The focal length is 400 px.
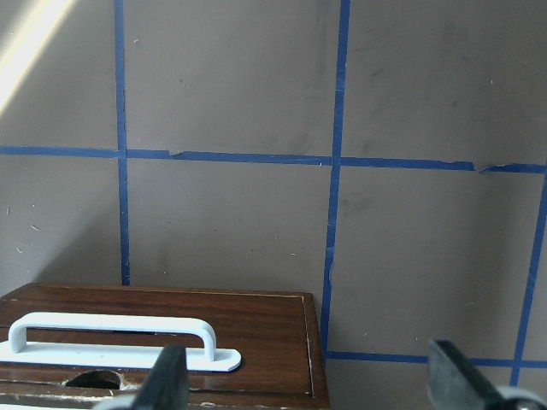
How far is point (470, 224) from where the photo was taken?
0.450 m

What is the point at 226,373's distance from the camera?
0.314 meters

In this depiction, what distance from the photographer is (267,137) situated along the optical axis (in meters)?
0.441

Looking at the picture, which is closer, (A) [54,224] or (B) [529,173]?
(B) [529,173]

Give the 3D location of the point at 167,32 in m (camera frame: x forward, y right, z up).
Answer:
(0.425, -0.115, 0.186)

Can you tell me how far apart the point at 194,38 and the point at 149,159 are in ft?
0.461

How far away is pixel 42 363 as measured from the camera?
30.9 cm

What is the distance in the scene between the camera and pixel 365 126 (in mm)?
434

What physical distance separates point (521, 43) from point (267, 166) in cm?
29.7

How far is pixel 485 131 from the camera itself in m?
0.430

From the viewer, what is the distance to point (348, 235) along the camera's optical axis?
0.457m

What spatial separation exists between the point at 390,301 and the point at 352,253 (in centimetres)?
7.6

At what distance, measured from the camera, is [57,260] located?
47.8cm

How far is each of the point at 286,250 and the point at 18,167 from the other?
32.6cm

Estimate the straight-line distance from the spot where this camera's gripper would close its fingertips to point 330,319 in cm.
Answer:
33.1

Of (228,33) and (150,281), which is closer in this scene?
(228,33)

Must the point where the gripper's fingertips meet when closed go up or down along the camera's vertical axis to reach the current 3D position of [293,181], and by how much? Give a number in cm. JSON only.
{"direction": "up", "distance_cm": 8.6}

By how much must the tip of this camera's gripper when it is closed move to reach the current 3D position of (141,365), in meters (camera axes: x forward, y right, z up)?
(0.151, -0.117, -0.067)

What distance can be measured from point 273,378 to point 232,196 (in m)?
0.211

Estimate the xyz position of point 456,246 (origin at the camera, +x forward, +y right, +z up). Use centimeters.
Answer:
(45.5, 20.9, -4.6)

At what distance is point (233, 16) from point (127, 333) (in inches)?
13.14

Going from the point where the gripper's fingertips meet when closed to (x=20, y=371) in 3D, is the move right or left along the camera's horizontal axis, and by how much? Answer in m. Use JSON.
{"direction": "left", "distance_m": 0.206}

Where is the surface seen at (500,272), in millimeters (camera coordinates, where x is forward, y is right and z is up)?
(459, 261, -77)

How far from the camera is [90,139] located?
449 millimetres

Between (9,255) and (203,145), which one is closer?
(203,145)
